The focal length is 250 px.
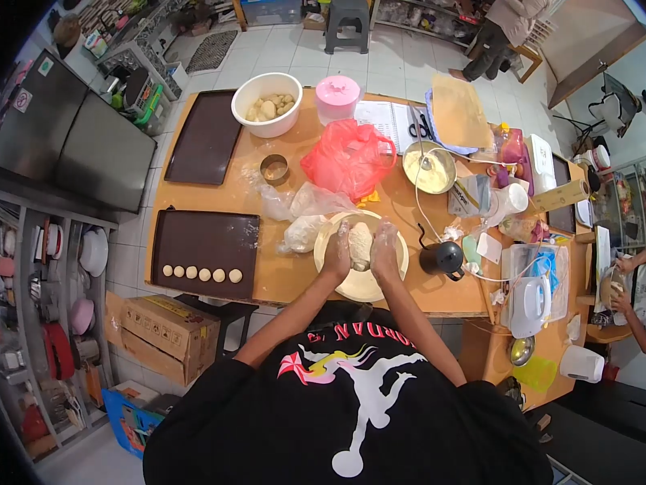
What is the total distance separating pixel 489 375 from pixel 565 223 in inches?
29.20

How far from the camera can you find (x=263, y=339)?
396mm

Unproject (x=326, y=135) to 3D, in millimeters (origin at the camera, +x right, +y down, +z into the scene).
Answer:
(6, -286, 620)

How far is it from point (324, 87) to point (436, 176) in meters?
0.41

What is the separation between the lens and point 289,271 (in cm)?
68.6

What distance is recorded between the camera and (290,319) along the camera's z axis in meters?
0.42

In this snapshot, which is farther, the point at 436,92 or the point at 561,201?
the point at 436,92

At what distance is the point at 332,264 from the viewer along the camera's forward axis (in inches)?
17.86

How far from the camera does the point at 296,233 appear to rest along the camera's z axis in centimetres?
63.8

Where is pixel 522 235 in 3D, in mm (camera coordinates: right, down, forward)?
(620, -28, 592)

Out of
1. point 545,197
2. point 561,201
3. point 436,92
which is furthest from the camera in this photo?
point 436,92

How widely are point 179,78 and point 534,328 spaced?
2.62 metres

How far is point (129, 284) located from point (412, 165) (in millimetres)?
1872

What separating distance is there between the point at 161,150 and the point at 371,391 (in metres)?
2.01

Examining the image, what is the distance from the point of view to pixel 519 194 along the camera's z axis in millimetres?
560

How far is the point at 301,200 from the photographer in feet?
2.22

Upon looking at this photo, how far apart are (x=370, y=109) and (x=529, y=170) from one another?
0.63 meters

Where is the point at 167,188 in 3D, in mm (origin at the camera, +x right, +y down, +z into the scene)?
(-537, -186, 716)

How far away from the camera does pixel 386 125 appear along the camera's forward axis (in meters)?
0.72

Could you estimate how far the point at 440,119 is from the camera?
0.68 metres

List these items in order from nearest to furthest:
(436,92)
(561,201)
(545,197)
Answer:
(561,201), (545,197), (436,92)
